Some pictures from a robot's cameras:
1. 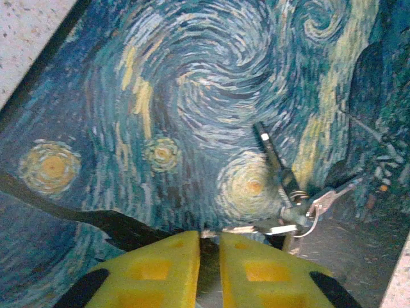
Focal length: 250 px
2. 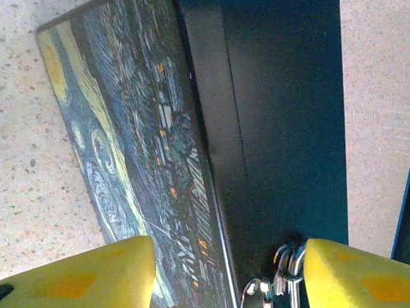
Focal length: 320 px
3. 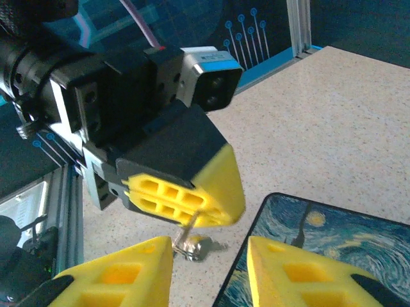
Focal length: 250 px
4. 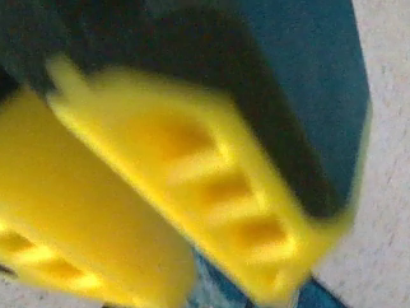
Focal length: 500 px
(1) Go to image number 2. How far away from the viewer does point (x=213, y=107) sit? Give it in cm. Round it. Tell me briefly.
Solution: Roughly 10 cm.
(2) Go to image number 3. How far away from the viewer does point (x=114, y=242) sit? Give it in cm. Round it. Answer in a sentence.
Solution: That's 43 cm.
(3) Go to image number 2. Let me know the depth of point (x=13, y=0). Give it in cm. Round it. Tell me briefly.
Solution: Close to 21 cm.
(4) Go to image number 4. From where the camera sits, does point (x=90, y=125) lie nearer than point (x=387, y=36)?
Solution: yes
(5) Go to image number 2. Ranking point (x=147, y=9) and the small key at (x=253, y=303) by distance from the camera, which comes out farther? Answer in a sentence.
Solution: I think the small key at (x=253, y=303).
